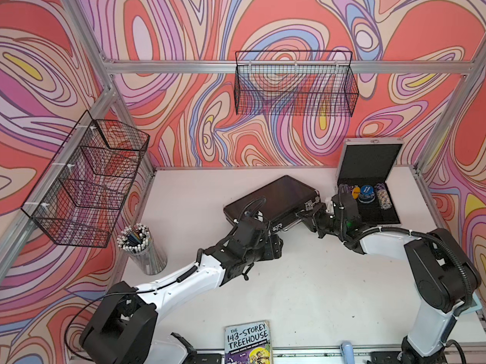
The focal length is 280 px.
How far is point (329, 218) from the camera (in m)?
0.831
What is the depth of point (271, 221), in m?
0.910
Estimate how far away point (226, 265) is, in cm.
59.4
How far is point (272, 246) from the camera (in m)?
0.764
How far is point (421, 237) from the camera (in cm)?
55.3
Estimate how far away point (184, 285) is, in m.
0.509
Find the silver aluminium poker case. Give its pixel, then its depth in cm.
(367, 165), 105.4 cm
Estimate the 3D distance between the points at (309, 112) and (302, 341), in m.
0.783
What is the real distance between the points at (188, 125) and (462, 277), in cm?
99.1
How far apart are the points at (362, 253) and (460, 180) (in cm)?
55.6
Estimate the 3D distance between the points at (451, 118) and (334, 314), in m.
0.826
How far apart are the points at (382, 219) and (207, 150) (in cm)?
74.7
